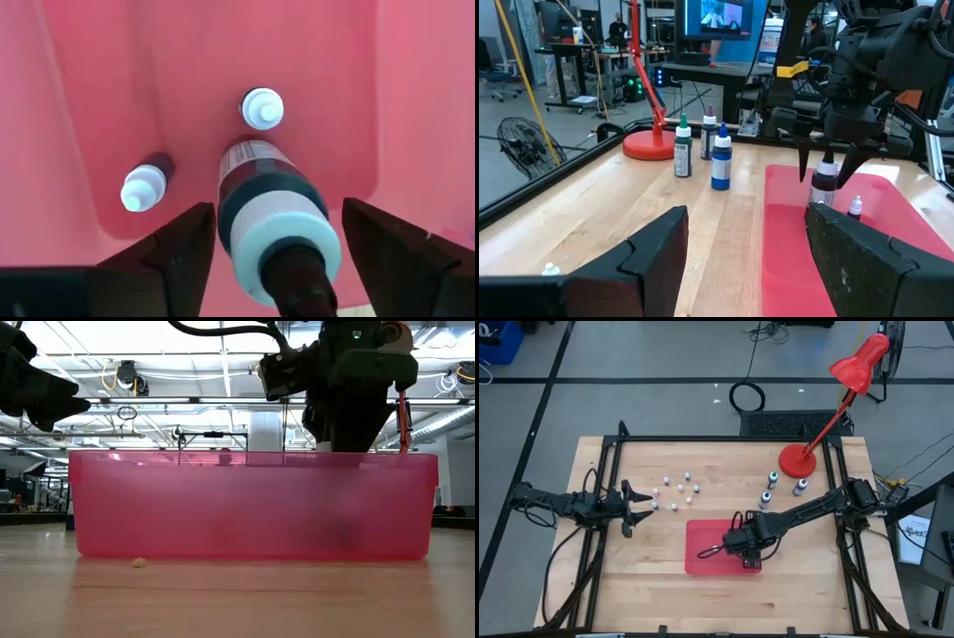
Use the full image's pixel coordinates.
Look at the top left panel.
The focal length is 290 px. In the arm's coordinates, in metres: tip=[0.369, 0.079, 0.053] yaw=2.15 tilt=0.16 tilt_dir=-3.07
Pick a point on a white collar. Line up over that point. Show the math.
White collar: at (273, 211)
Where the gripper would land: (280, 207)
Error right in the picture ≈ -0.008 m
Error up in the picture ≈ 0.011 m
Picture right, in the arm's axes = (cos(yaw), sin(yaw)) = (cos(2.15), sin(2.15)) = (-0.547, 0.837)
Picture up, in the arm's axes = (-sin(yaw), cos(yaw)) = (-0.837, -0.547)
Move = error right · picture right + error up · picture up = -0.008 · (-0.547, 0.837) + 0.011 · (-0.837, -0.547) = (-0.005, -0.013) m
New position = tip + move = (0.369, 0.079) + (-0.005, -0.013) = (0.364, 0.066) m
Distance to move = √((-0.005)² + (-0.013)²) = 0.014 m
Lined up before the move (within 0.02 m)? 0.014 < 0.02, so yes
